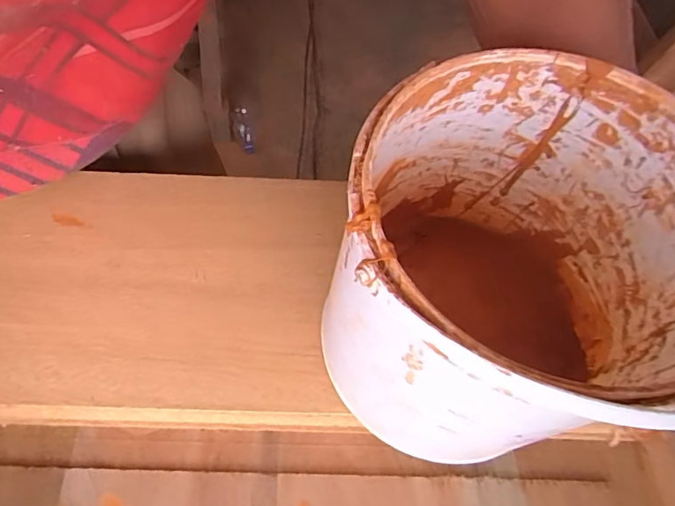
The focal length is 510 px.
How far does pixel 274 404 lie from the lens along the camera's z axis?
13.95 inches

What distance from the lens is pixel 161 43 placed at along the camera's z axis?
0.321m

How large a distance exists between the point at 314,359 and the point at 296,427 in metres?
0.049

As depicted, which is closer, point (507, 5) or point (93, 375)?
point (507, 5)

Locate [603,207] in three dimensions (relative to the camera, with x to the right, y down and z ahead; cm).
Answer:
(15.8, -2.7, 32.7)

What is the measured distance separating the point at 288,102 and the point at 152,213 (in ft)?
4.322

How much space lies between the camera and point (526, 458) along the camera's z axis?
1.199 ft

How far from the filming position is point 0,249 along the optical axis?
0.384 metres

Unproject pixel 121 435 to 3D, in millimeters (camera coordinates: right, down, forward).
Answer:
(-152, 127, 343)

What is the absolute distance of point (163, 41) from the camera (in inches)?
12.68

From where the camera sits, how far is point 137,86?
0.341 meters

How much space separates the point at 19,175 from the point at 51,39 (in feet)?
0.450

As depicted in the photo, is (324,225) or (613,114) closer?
(613,114)

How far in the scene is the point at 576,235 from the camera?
35.4 cm

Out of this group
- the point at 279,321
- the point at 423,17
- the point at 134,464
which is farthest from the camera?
the point at 423,17

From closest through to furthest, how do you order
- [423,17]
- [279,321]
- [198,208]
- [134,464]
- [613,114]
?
[613,114], [134,464], [279,321], [198,208], [423,17]

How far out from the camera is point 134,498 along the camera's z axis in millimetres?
319

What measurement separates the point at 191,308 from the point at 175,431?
0.089m

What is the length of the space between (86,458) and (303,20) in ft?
5.646

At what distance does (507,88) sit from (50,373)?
1.138 feet

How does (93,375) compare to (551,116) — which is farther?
(93,375)

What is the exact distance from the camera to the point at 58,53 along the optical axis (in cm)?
29.7

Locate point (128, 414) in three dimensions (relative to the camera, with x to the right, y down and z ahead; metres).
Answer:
(-0.147, 0.113, 0.343)
